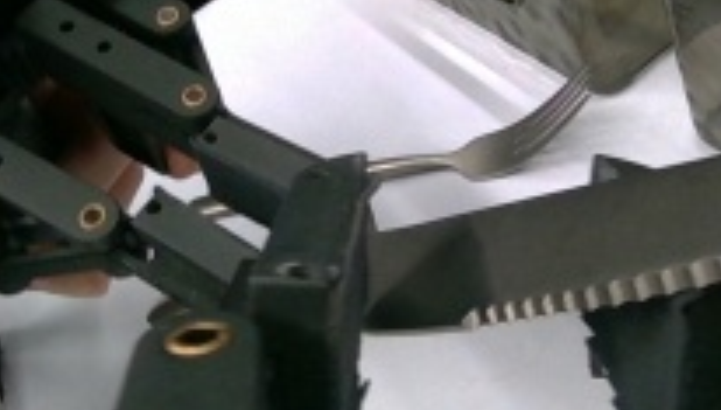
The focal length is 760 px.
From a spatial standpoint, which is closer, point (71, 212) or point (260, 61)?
point (71, 212)

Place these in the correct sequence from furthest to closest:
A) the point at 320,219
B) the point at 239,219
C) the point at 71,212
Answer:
the point at 239,219
the point at 71,212
the point at 320,219

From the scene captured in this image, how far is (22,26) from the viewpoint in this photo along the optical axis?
16.4cm

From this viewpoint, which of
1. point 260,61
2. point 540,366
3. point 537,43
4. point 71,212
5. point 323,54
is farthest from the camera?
point 260,61

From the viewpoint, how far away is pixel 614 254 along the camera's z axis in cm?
7.4

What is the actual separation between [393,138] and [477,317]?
0.24 meters

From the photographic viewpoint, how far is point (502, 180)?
0.898ft

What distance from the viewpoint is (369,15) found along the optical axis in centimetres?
39.3

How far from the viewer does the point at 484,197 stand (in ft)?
0.89

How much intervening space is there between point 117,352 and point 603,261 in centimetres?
27.4

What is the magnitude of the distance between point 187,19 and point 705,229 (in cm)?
12.4

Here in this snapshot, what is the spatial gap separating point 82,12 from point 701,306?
141 mm

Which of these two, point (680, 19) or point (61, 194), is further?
point (680, 19)

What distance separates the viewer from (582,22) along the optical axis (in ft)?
0.83

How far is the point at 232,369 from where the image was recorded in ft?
0.22

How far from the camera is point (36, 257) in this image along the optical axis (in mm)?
147

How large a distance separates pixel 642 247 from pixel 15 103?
15.6 cm

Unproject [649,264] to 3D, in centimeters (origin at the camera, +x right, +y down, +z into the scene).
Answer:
(2.6, 0.5, 6.8)

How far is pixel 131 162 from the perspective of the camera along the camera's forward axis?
20.5 cm

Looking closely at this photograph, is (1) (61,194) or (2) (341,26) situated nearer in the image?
(1) (61,194)

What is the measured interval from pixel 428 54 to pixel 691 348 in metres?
0.28

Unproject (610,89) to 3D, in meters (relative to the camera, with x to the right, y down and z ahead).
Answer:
(0.092, -0.043, 0.273)

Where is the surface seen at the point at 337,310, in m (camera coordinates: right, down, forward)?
(-0.002, 0.010, 0.075)
